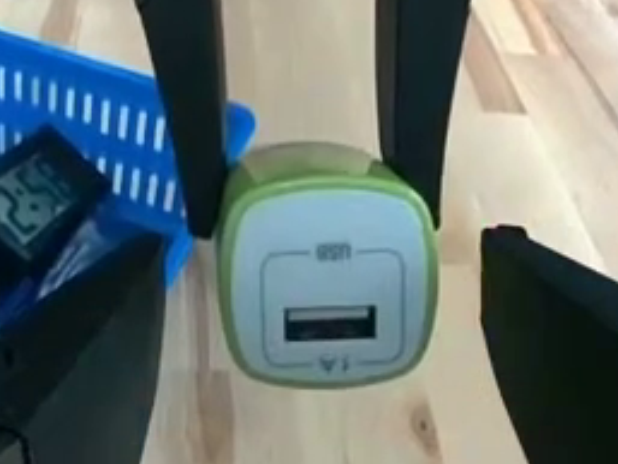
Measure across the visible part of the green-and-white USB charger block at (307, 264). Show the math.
True span ≈ 2.9 cm
Edges: (220, 264), (436, 264)
Span in pixels = 436 - 220 = 216 px
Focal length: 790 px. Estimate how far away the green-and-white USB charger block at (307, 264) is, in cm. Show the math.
Depth = focal length · true span / span in pixels = 790 · 2.9 / 216 = 10.6 cm
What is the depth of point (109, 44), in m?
0.383
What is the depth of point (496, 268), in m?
0.099
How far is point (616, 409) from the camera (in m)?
0.073
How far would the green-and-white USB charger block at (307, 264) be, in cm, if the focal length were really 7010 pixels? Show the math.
Depth = focal length · true span / span in pixels = 7010 · 2.9 / 216 = 94.1 cm
